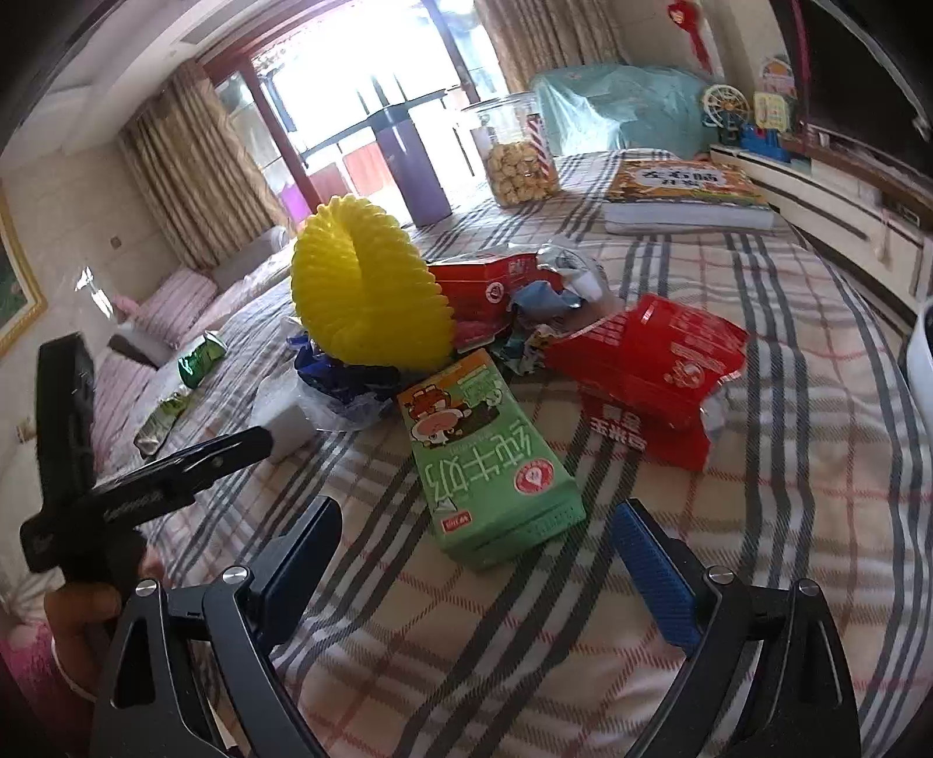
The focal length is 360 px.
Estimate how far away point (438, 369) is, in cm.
18.2
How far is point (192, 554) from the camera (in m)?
0.187
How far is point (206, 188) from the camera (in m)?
1.611
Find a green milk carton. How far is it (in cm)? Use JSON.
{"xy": [489, 454], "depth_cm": 12.8}
